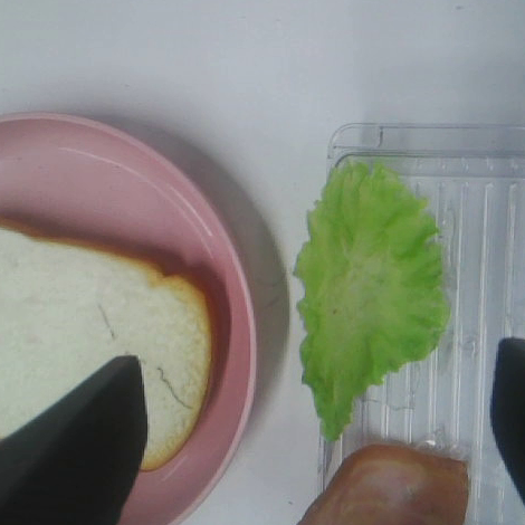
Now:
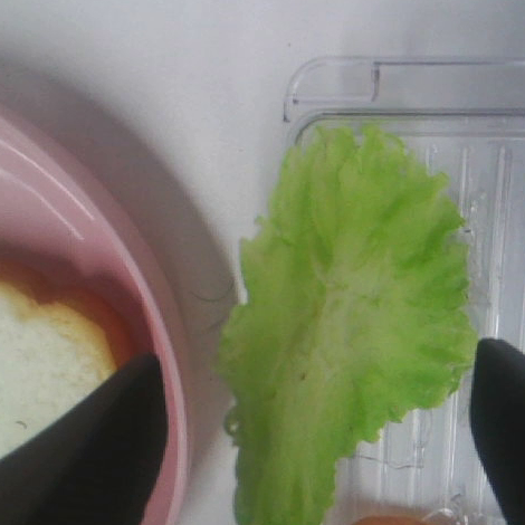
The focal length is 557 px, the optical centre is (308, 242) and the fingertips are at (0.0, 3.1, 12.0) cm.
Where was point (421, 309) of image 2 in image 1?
[411, 289]
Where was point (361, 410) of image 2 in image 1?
[370, 360]
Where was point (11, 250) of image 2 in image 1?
[142, 247]
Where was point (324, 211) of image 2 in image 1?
[349, 213]
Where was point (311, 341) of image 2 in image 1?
[337, 302]
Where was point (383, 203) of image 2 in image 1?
[386, 214]
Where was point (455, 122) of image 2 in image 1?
[432, 164]
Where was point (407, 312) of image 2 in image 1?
[401, 290]
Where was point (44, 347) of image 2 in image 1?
[164, 306]
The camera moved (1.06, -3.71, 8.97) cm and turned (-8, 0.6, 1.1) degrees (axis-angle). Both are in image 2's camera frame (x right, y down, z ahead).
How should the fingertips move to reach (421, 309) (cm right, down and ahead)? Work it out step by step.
Same point in image 1: (411, 289)
Lens distortion: small
Without the rotation = (411, 289) rotated by (8, -0.6, -1.1) degrees = (405, 209)
Disparity in y = 209 - 309 = -100 px
Pixels from centre = 209 - 242 = -33 px
Depth = (focal length * move down - pixels from centre * move ahead) / disparity = (557 * (-3.71) - (-33) * 8.97) / (-100) = (-2066.47 - (-296.01)) / (-100) = -1770.46 / (-100) = 17.7 cm
Right of the camera = (x - centre x) * depth / focal length = (421 - 308) * 17.7 / 557 = 3.6 cm
Down from the camera = (y - centre y) * depth / focal length = (309 - 242) * 17.7 / 557 = 2.1 cm
Offset = (right, down, depth) - fingertips = (3.6, 2.1, 17.7) - (0.0, 3.1, 12.0) = (3.6, -1.0, 5.7) cm
Between the fingers? no
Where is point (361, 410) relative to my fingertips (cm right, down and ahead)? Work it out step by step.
Same point in image 1: (370, 360)
Lens distortion: small
Without the rotation = (370, 360) rotated by (8, -0.6, -1.1) degrees = (364, 279)
Disparity in y = 279 - 410 = -131 px
Pixels from centre = 279 - 242 = 37 px
Depth = (focal length * move down - pixels from centre * move ahead) / disparity = (557 * (-3.71) - 37 * 8.97) / (-131) = (-2066.47 - 331.89) / (-131) = -2398.36 / (-131) = 18.3 cm
Right of the camera = (x - centre x) * depth / focal length = (361 - 308) * 18.3 / 557 = 1.7 cm
Down from the camera = (y - centre y) * depth / focal length = (410 - 242) * 18.3 / 557 = 5.5 cm
Offset = (right, down, depth) - fingertips = (1.7, 5.5, 18.3) - (0.0, 3.1, 12.0) = (1.7, 2.4, 6.3) cm
Between the fingers? no
